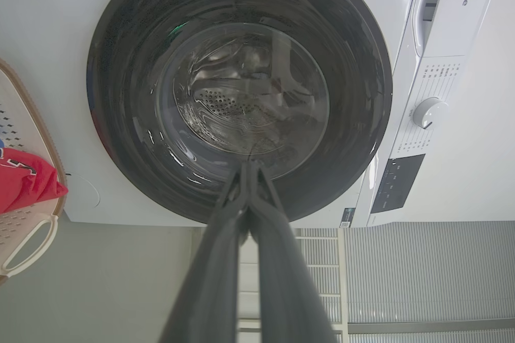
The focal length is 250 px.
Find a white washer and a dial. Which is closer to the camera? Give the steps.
White washer: pixel (31, 13), depth ≈ 37.4 cm
Dial: pixel (431, 113), depth ≈ 43.4 cm
Compare the depths: 37.4 < 43.4
Closer: white washer
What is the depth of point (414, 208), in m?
0.596
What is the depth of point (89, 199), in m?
0.585
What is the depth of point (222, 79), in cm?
47.2
